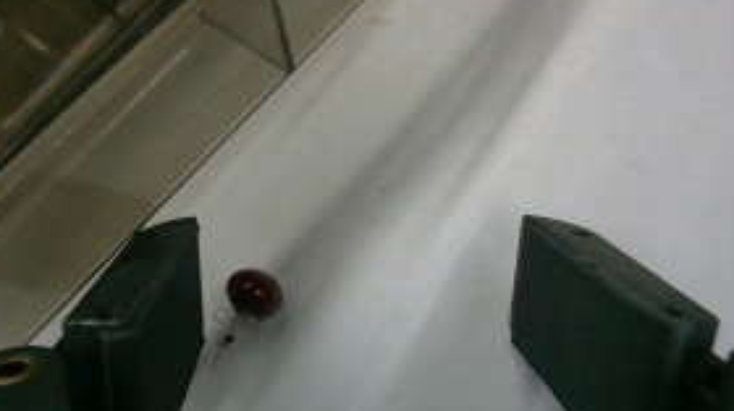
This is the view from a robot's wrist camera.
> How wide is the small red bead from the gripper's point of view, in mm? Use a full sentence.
The small red bead measures 11 mm across.
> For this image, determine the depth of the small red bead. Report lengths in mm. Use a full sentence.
From the viewpoint of this photo, the small red bead is 111 mm away.
